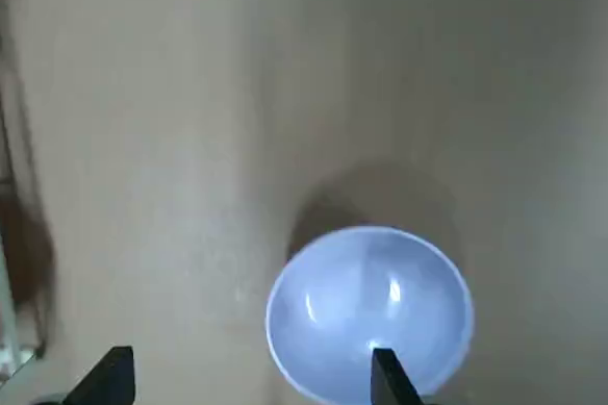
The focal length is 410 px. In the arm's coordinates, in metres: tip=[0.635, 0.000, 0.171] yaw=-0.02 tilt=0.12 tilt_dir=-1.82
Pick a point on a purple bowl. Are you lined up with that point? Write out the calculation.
Purple bowl: pixel (369, 317)
Where the gripper would land: (274, 241)
Offset right in the image ~ 0.070 m
Offset up in the image ~ -0.055 m
Image right, in the arm's axes = (cos(yaw), sin(yaw)) = (cos(-0.02), sin(-0.02)) = (1.000, -0.020)
Image up, in the arm's axes = (-sin(yaw), cos(yaw)) = (0.020, 1.000)
Move = offset right * image right + offset up * image up = 0.070 * (1.000, -0.020) + (-0.055) * (0.020, 1.000) = (0.069, -0.056) m
New position = tip + move = (0.635, 0.000) + (0.069, -0.056) = (0.704, -0.056) m
Length of the move = sqrt(0.069**2 + (-0.056)**2) = 0.089 m
Lined up (within 0.02 m)? 0.089 >= 0.02, so no
